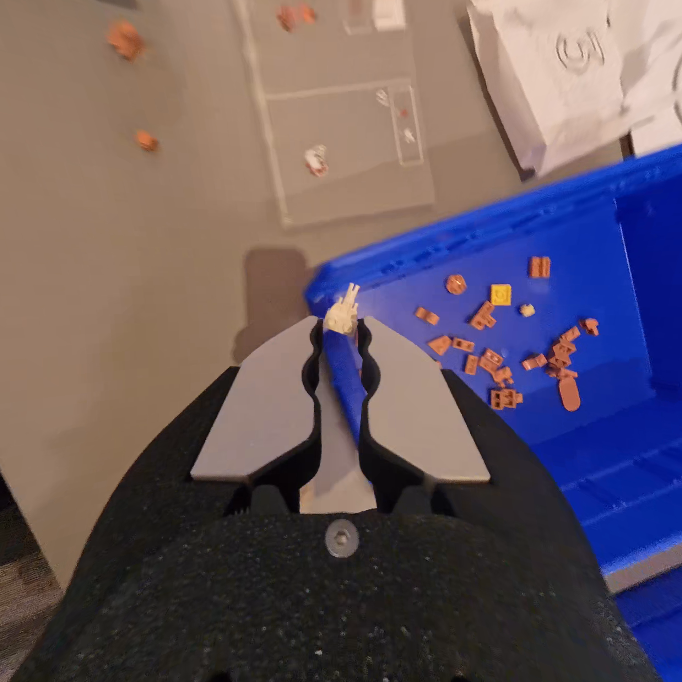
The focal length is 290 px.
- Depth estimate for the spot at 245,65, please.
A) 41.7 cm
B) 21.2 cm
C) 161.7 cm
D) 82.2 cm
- B) 21.2 cm
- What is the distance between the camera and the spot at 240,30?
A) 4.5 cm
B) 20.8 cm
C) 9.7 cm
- B) 20.8 cm
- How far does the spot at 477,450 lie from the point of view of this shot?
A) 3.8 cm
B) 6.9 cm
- B) 6.9 cm
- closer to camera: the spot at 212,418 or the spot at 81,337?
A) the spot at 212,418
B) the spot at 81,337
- A) the spot at 212,418
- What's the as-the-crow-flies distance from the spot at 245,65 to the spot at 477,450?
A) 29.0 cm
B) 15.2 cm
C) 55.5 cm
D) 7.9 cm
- A) 29.0 cm
